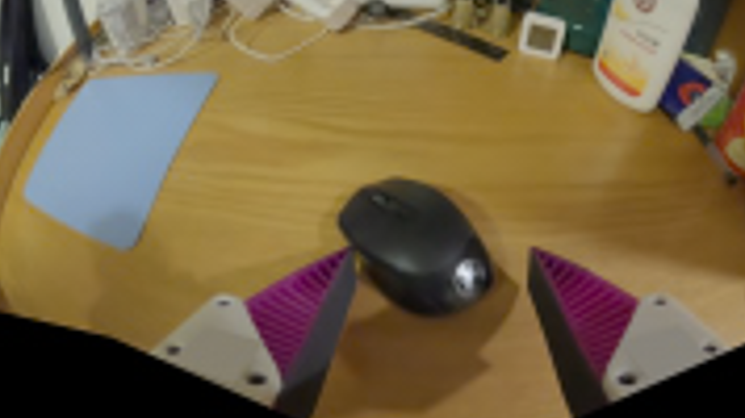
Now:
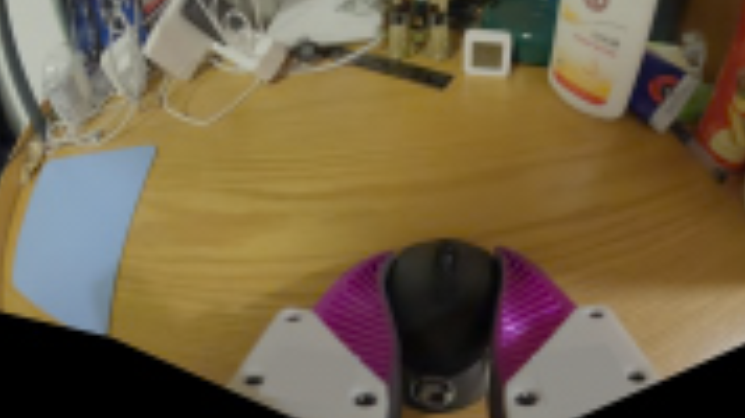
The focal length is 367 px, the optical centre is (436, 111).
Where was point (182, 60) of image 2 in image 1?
[252, 0]
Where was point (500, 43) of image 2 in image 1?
[554, 29]
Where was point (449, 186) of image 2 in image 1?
[496, 141]
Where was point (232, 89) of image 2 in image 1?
[299, 33]
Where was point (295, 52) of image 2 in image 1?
[365, 8]
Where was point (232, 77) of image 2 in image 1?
[299, 22]
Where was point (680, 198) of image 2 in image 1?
[692, 190]
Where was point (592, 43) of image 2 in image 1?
[635, 40]
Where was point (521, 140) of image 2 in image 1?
[562, 114]
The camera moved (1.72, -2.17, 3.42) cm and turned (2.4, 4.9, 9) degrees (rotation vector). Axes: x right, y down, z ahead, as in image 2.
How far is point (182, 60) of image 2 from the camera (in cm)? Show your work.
Same point in image 1: (252, 0)
Lens distortion: too large to triangulate
Depth by eye ≈ 35.2 cm
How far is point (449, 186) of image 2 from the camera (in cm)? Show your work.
Same point in image 1: (496, 141)
Lens distortion: small
Corrected for the turn = (496, 141) rotated by (-2.4, -4.9, -9) degrees = (470, 149)
Parallax in y = 149 - 186 = -37 px
Pixels from centre = 149 - 111 = 38 px
Depth = (focal length · move down - pixels from centre · move ahead) / parallax = (367 · (-2.17) - 38 · 3.42) / (-37) = (-796.39 - 129.96) / (-37) = -926.35 / (-37) = 25.0 cm
